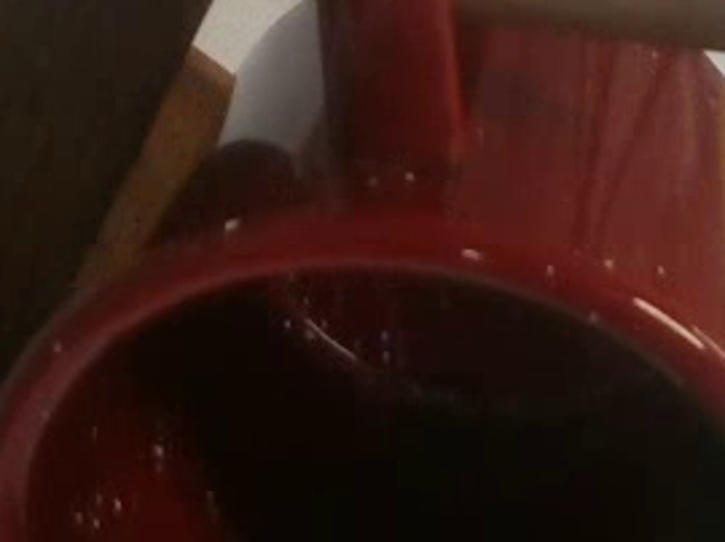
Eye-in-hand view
(1) What is the depth value of point (527, 336)? Reply in plain English.
Solution: The distance between the lens and point (527, 336) is 228 mm.
(2) For this image, determine the depth of point (159, 103). Reply in plain English.
Solution: Point (159, 103) lies at roughly 197 mm from the camera.
(3) How far into the scene is point (514, 427), counting from the camera? Reply in plain English.
Solution: In this image, the depth of point (514, 427) is roughly 231 mm.
(4) please estimate depth for point (449, 173)
Reply in plain English.
Solution: The depth of point (449, 173) is 158 mm.
(5) Point (406, 41) and point (379, 328): which of them is farther from the lens? Reply in plain English.
Solution: Given point (406, 41) and point (379, 328), the farther one from the lens is point (379, 328).
(6) Check: point (406, 425) nearer than 140 mm to camera?
Solution: No
